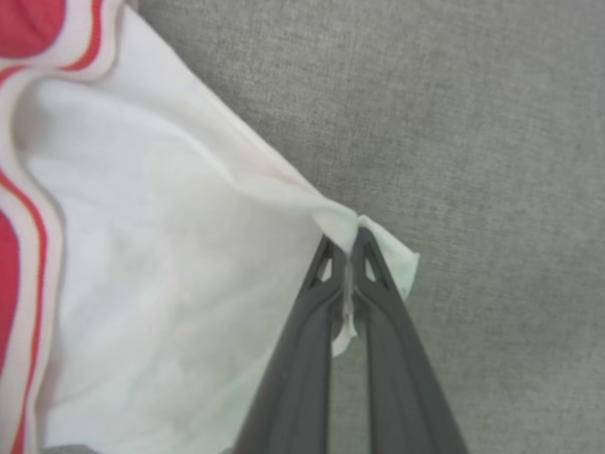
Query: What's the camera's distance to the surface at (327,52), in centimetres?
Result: 10.6 cm
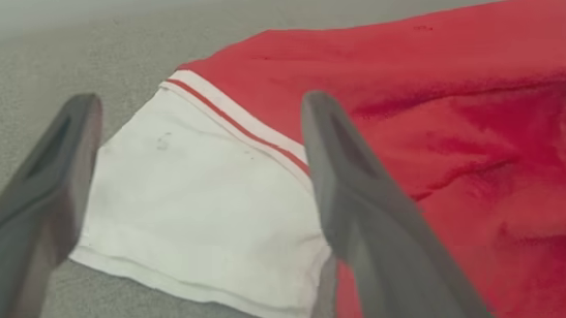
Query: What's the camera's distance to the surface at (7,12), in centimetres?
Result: 51.3 cm
